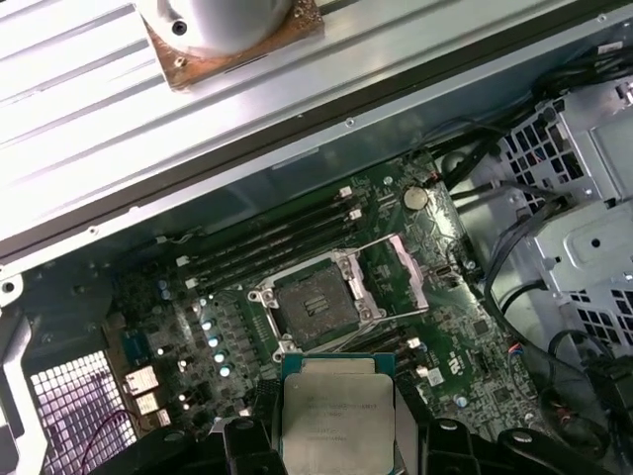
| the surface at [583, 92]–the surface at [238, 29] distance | 10.7 inches. |
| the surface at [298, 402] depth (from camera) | 5.9 inches. |
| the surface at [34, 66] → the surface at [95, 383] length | 12.2 inches. |
